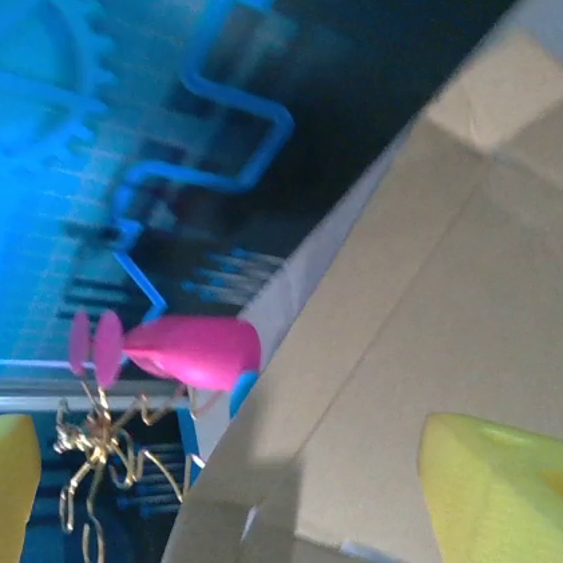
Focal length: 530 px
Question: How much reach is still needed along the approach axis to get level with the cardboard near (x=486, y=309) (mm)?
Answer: 123 millimetres

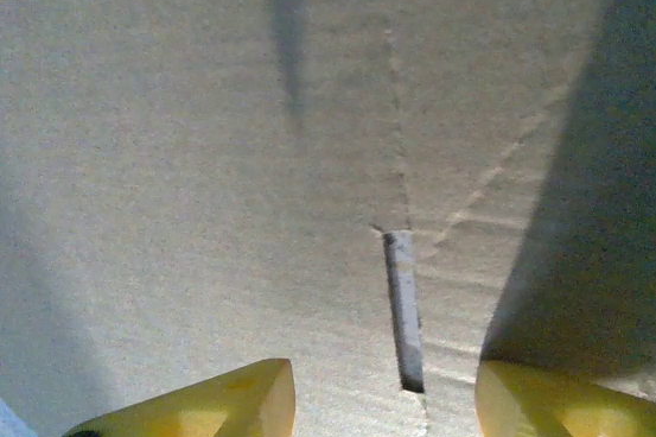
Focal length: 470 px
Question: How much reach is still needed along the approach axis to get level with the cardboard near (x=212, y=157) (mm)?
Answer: 25 millimetres

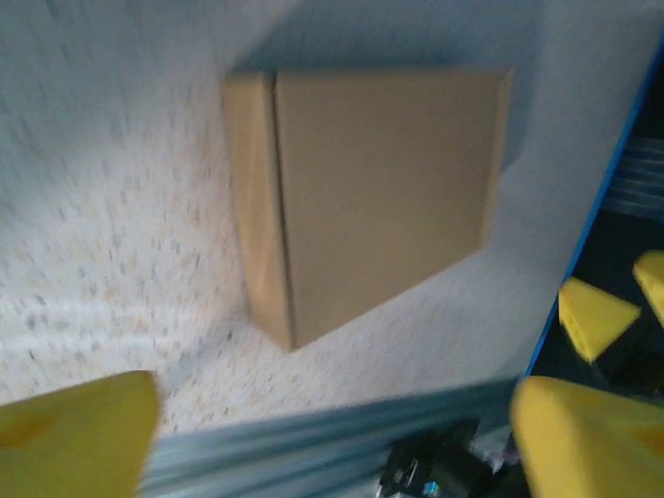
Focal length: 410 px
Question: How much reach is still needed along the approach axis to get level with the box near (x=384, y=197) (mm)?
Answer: 152 millimetres

